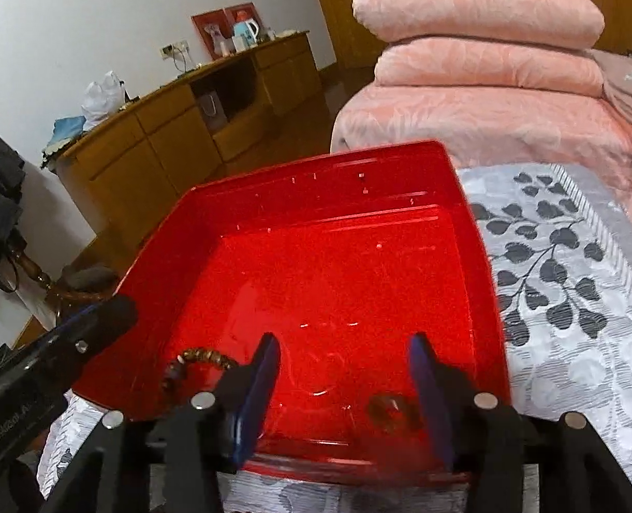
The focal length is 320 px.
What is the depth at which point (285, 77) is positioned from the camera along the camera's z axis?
83.46 inches

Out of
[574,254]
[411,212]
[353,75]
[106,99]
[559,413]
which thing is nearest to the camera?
[559,413]

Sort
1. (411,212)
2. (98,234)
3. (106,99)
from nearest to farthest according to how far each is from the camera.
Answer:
(411,212), (106,99), (98,234)

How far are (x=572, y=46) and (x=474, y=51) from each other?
0.267m

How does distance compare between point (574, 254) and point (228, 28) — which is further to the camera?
point (228, 28)

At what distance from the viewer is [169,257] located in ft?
0.880

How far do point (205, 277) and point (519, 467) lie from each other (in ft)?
0.982

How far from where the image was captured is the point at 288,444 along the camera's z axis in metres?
0.161

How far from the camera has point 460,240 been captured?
21.8 centimetres

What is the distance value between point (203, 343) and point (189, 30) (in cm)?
249.3

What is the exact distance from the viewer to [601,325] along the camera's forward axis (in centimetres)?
13.9

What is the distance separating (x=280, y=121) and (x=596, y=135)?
2.085 m

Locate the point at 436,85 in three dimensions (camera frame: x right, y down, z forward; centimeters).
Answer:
(29.7, -44.2, 68.9)

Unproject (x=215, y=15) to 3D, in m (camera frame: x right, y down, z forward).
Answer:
(-0.863, -1.928, 1.925)

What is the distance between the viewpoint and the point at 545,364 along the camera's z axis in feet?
0.464

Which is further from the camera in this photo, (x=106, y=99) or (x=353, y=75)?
(x=353, y=75)

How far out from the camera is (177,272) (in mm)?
275

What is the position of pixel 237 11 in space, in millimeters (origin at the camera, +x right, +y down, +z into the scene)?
(-733, -2101, 2082)

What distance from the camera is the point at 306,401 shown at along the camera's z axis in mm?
180

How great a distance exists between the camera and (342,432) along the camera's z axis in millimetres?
159

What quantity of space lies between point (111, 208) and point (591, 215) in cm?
163.3

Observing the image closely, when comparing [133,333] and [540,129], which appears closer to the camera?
[133,333]

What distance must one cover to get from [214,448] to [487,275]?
0.405ft
